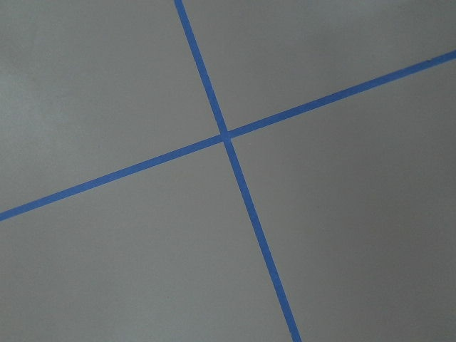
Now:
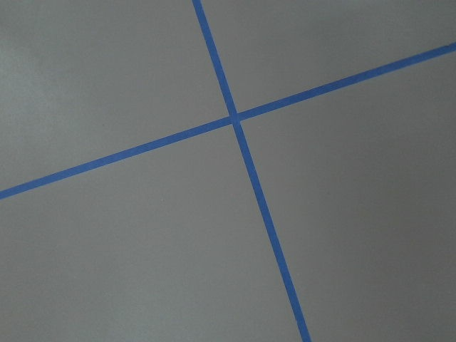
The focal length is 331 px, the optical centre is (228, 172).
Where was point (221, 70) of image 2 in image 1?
[212, 89]
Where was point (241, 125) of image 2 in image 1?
[232, 143]
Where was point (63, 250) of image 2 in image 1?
[61, 269]
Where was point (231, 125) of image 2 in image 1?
[222, 143]
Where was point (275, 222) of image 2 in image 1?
[268, 236]
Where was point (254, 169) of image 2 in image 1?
[245, 185]
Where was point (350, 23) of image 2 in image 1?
[334, 40]
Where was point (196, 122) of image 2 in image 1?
[188, 140]
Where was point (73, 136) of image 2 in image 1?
[69, 157]
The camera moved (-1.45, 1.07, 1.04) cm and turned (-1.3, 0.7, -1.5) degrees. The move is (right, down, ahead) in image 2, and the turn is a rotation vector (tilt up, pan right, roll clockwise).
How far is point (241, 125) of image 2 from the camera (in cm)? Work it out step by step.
In image 1: (232, 143)
Lens distortion: small
Corrected for the turn = (232, 143) rotated by (1.3, -0.7, 1.5) degrees = (229, 135)
Parallax in x = 229 - 241 = -12 px
Pixels from centre = 229 - 228 = 1 px
Depth = (focal length * move right - pixels from centre * move ahead) / parallax = (331 * (-1.45) - 1 * 1.04) / (-12) = (-479.95 - 1.04) / (-12) = -480.99 / (-12) = 40.1 cm
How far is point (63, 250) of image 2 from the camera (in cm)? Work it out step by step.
In image 1: (61, 269)
Lens distortion: small
Corrected for the turn = (61, 269) rotated by (1.3, -0.7, 1.5) degrees = (55, 257)
Parallax in x = 55 - 63 = -8 px, too small to triangulate
Estimated depth ~ 41.4 cm
